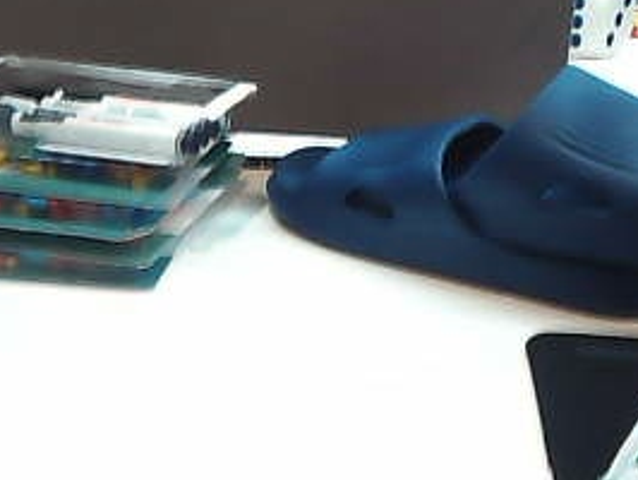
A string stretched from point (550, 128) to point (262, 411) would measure 220 mm.
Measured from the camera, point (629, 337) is 551 mm away.
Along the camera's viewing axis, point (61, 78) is 700 mm out.
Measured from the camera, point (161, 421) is 478 mm away.
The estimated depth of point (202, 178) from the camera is 681 mm.
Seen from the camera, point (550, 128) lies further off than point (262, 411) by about 88 mm.
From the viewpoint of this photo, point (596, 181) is 562 mm away.
